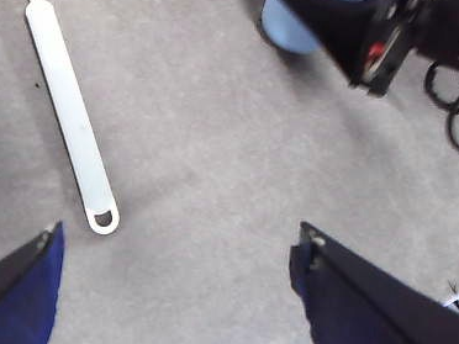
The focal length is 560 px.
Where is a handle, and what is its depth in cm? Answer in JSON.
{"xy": [101, 210], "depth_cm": 35.0}
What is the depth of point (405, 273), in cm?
39.7
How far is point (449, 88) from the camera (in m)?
0.49
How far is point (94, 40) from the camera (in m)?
0.41
